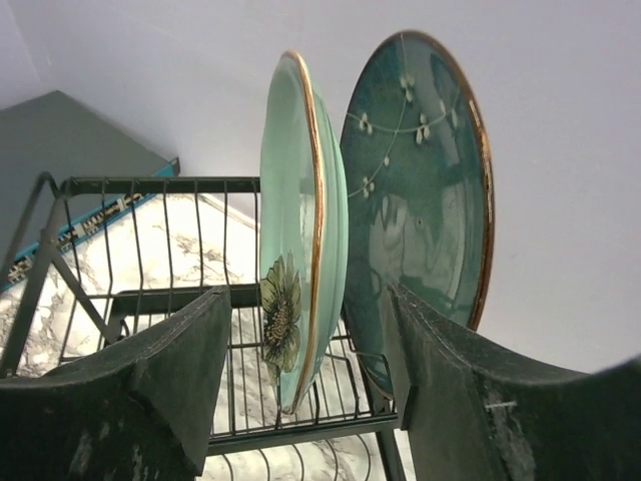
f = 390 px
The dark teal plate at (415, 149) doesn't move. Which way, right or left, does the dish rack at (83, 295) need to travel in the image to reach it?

Right

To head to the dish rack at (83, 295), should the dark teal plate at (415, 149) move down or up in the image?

Down

